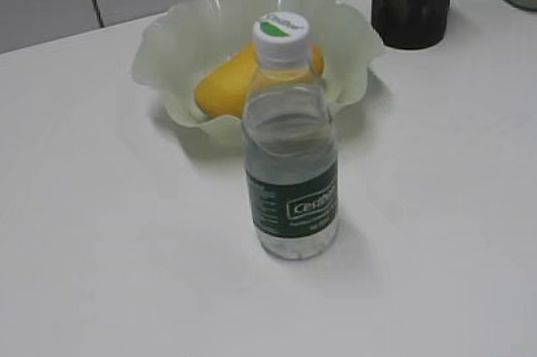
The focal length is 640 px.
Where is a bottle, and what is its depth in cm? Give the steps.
Pixel: (287, 120)
Endpoints: (245, 139), (332, 131)
Span in pixels = √((332 - 245)² + (139 - 131)²) = 87 px
True span ≈ 5.3 cm
Depth = focal length × true span / span in pixels = 640 × 5.3 / 87 = 39.0 cm
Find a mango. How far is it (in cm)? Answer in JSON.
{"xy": [223, 90], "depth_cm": 52.6}
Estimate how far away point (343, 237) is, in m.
0.471
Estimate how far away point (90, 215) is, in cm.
48.9
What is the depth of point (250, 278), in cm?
44.7
